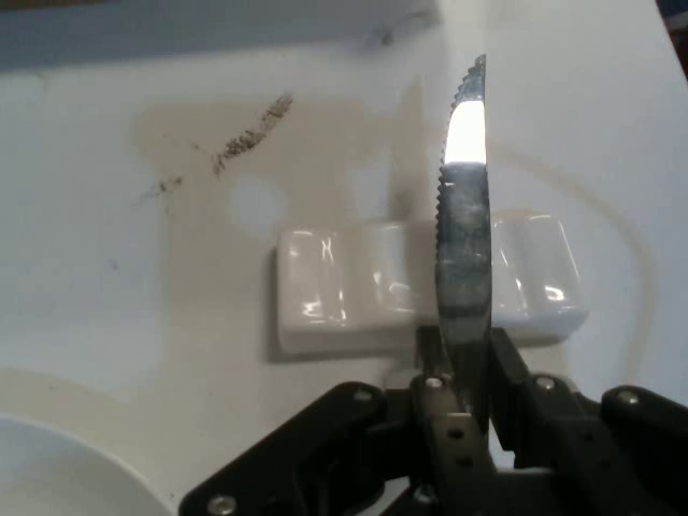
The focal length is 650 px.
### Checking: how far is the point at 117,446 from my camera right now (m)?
roughly 0.210 m

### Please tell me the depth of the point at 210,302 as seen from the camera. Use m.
roughly 0.232 m

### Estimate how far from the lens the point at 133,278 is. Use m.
roughly 0.234 m

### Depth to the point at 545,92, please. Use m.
roughly 0.276 m

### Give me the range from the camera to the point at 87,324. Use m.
roughly 0.226 m

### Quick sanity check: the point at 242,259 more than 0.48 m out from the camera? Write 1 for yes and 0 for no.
0

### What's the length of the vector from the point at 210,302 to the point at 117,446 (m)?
roughly 0.055 m

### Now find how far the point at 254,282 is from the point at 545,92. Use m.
roughly 0.147 m

